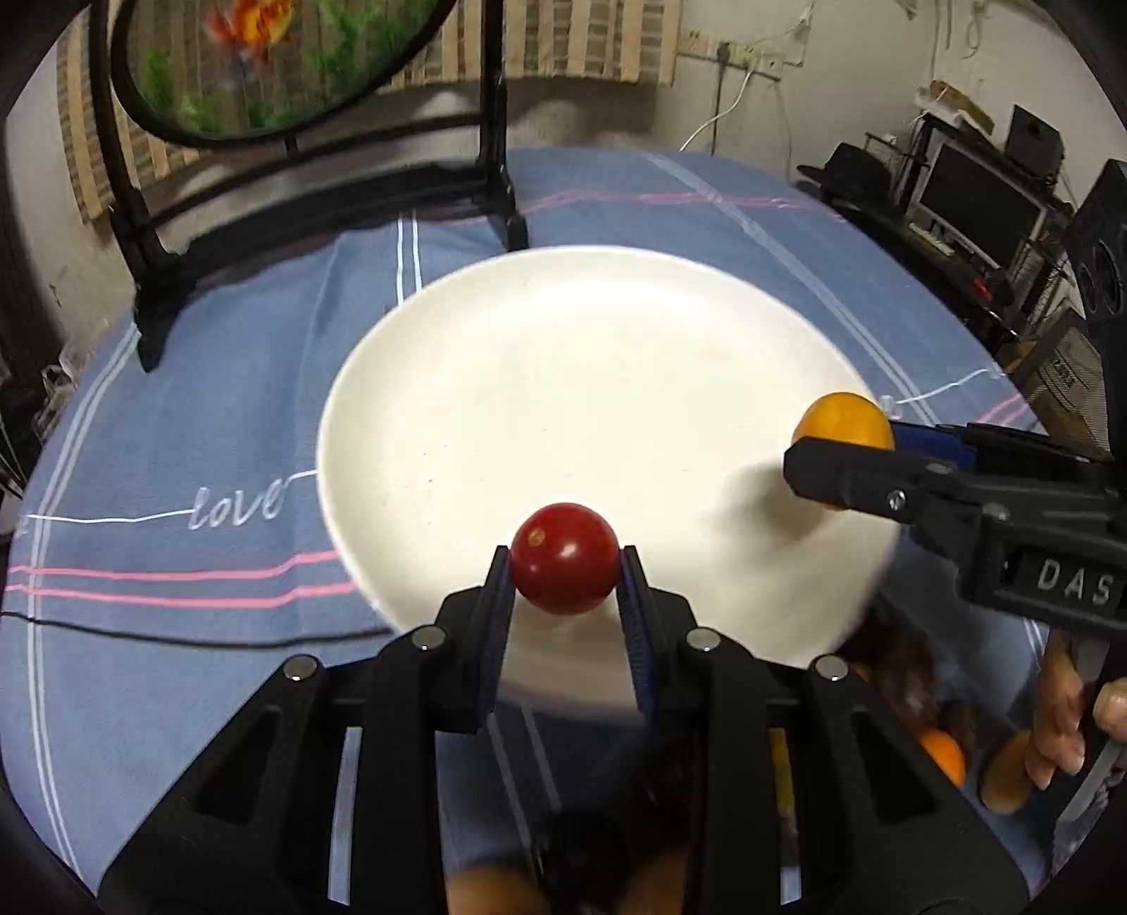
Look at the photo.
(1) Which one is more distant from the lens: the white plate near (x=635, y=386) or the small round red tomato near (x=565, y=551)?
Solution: white plate
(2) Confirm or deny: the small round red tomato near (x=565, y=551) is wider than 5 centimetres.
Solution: no
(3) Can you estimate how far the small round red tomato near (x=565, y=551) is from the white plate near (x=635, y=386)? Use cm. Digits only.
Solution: 13.0
